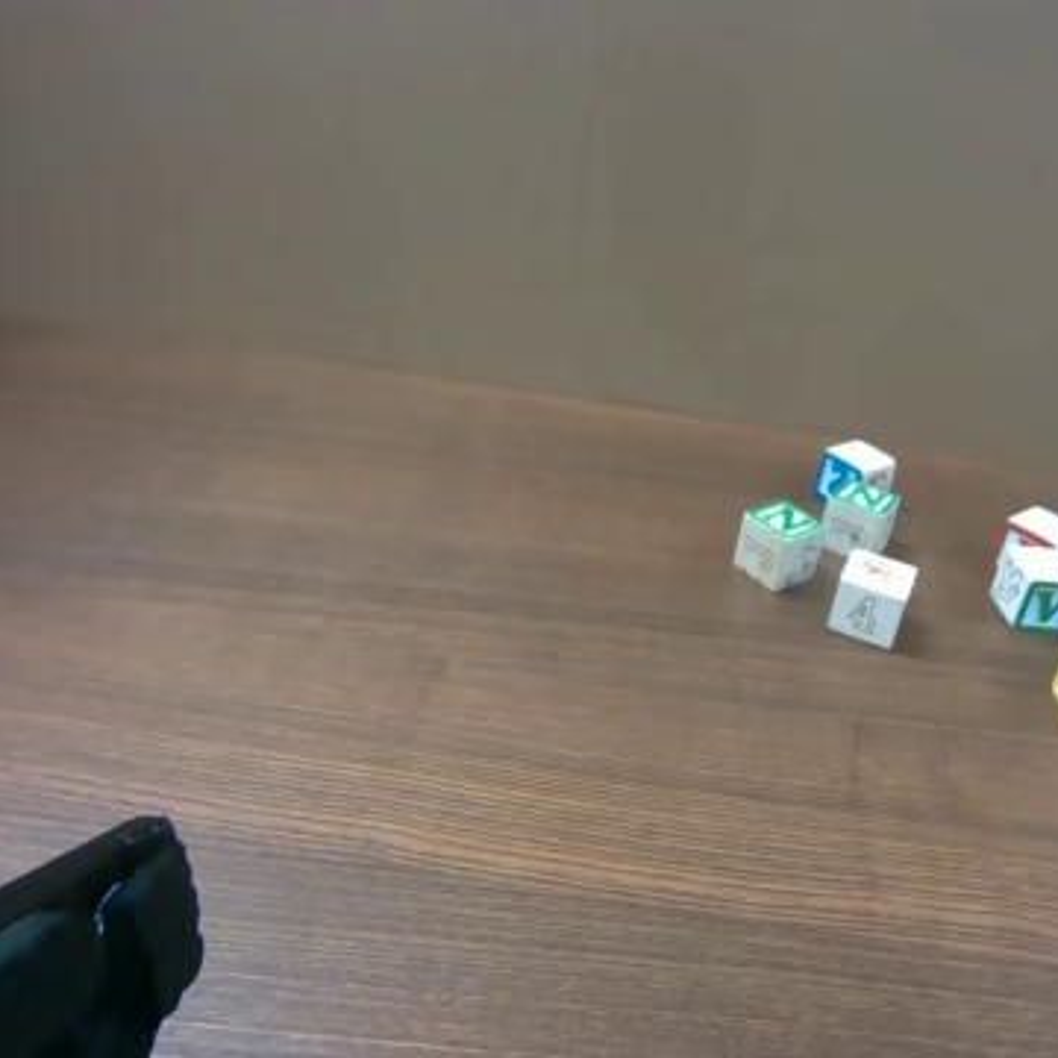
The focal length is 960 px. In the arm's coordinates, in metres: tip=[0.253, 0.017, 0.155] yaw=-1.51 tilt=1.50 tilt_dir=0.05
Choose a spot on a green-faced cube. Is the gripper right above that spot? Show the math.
Green-faced cube: at (780, 539)
Where the gripper would land: below the picture
Error right in the picture ≈ 0.078 m
Error up in the picture ≈ 0.318 m
Picture right, in the arm's axes = (cos(yaw), sin(yaw)) = (cos(-1.51), sin(-1.51)) = (0.061, -0.998)
Picture up, in the arm's axes = (-sin(yaw), cos(yaw)) = (0.998, 0.061)
Move = error right * picture right + error up * picture up = 0.078 * (0.061, -0.998) + 0.318 * (0.998, 0.061) = (0.322, -0.058) m
Goal = tip + move = (0.253, 0.017) + (0.322, -0.058) = (0.575, -0.041) m
Distance to move = sqrt(0.322^2 + (-0.058)^2) = 0.327 m
Lined up (within 0.02 m)? 0.327 >= 0.02, so no
